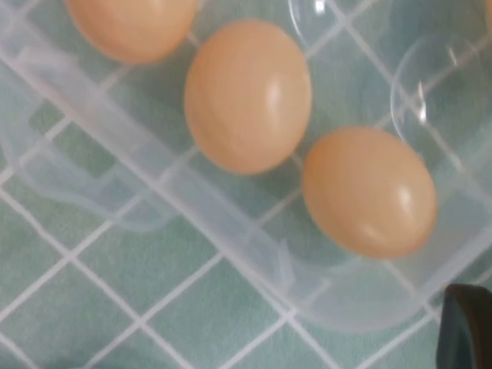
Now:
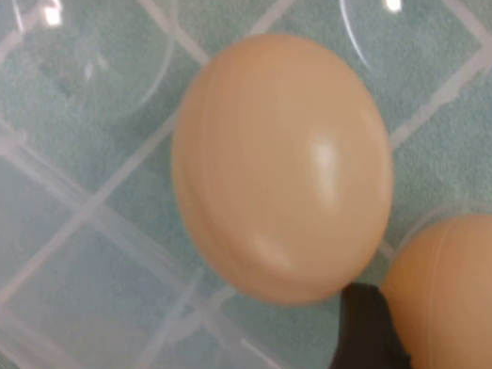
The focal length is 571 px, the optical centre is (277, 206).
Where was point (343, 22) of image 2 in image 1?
out of view
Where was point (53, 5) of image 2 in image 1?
out of view
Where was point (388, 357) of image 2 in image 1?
on the gripper
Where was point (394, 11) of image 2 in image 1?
out of view
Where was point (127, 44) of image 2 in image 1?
out of view
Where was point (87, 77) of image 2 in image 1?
out of view
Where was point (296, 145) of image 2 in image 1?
out of view
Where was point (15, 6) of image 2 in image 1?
out of view
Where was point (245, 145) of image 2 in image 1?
out of view
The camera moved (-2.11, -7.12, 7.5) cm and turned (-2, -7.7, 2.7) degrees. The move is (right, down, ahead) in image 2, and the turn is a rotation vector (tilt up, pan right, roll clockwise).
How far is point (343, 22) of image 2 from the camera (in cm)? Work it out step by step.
Same point in image 1: out of view, so can't triangulate
Depth by eye ≈ 13.0 cm
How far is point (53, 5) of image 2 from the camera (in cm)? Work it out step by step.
Same point in image 1: out of view, so can't triangulate
Depth by eye ≈ 13.7 cm
